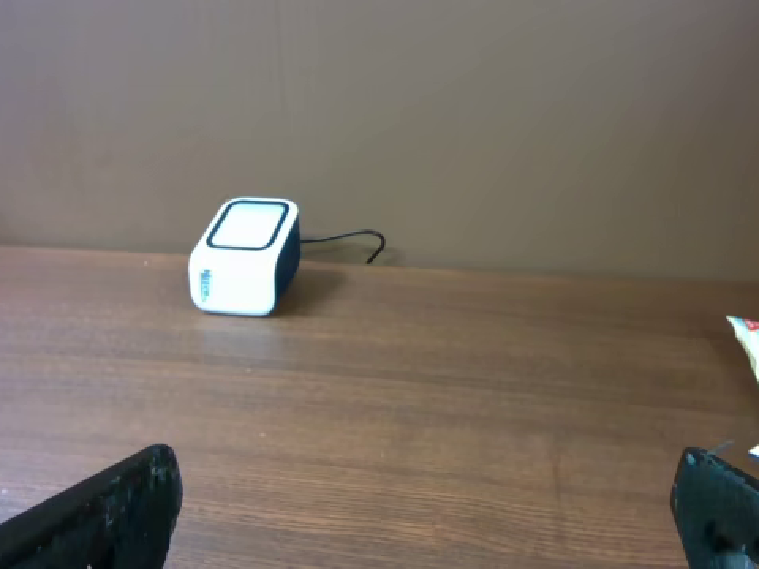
1. Is the white scanner at (247, 258) on the gripper's right or left side?
left
2. What's the approach-axis offset to the white scanner at (247, 258) from the fingertips?
38.9 cm
